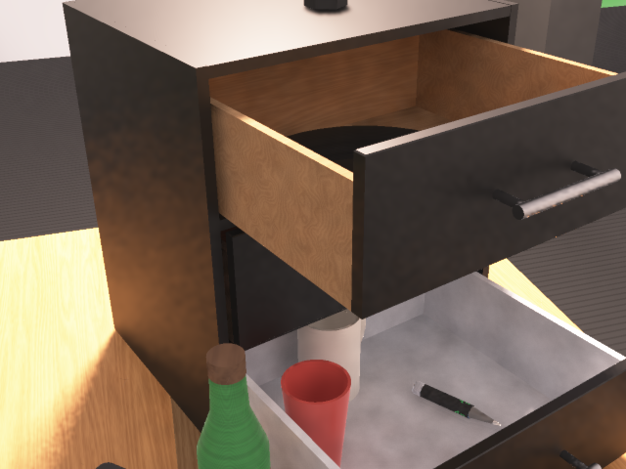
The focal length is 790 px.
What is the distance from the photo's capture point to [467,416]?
849mm

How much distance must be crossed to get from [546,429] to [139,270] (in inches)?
18.00

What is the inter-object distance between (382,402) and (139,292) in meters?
0.303

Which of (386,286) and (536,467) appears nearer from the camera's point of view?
(386,286)

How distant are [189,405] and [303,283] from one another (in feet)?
0.721

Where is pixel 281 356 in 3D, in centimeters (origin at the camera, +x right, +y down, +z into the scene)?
(-3.7, 14.1, 90.8)

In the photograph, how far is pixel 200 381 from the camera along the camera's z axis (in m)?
0.811

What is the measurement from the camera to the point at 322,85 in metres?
0.836

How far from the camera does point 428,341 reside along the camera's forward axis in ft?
3.209

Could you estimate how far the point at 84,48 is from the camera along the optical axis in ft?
2.669

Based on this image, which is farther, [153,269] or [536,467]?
[153,269]

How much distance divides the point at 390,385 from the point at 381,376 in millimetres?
18

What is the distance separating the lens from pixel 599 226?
2.766 metres

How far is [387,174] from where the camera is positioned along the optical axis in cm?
50.3

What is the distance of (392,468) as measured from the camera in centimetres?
79.1

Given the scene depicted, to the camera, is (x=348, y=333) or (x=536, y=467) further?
(x=348, y=333)

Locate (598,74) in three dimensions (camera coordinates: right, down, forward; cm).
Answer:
(25.7, -14.4, 71.1)
